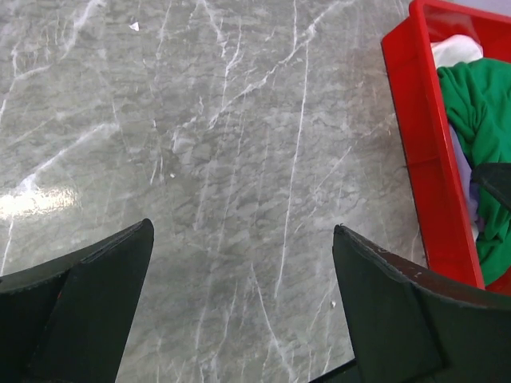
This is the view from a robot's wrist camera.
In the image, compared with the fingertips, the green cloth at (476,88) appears higher.
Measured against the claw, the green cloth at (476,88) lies right.
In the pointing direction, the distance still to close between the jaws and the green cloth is 29.8 centimetres.
